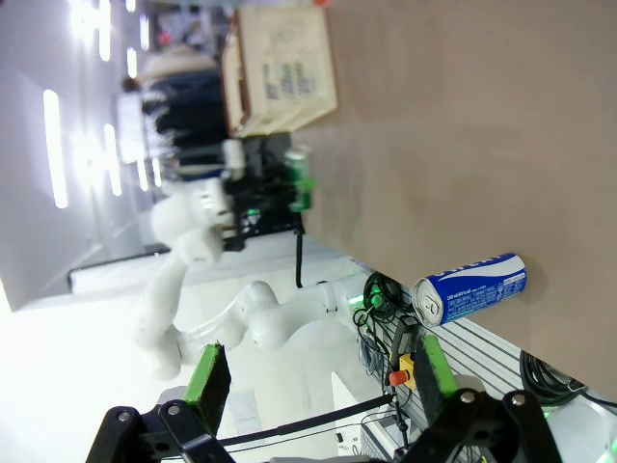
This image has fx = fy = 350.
lens-to-surface at (41, 62) distance: 6 ft
the surface at (228, 428) distance from lens: 6 ft
greater camera distance (the surface at (568, 196), the surface at (445, 206)): the surface at (445, 206)
the surface at (20, 117) depth from viewpoint: 6 ft
